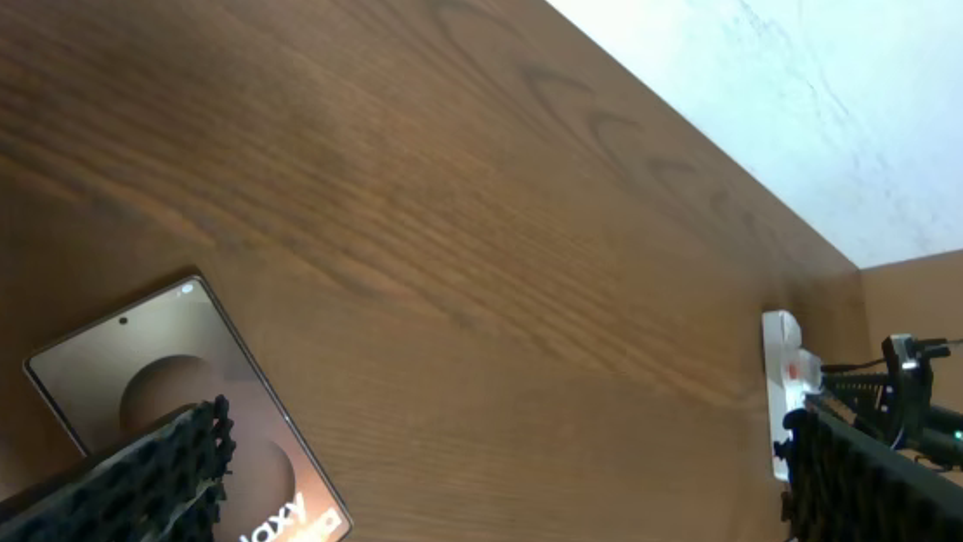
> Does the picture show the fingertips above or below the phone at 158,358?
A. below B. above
A
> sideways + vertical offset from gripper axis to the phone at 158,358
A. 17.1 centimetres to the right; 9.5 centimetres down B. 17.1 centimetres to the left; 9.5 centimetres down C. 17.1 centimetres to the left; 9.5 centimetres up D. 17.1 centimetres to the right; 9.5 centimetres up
B
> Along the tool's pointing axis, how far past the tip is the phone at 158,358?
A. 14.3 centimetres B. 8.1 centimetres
A
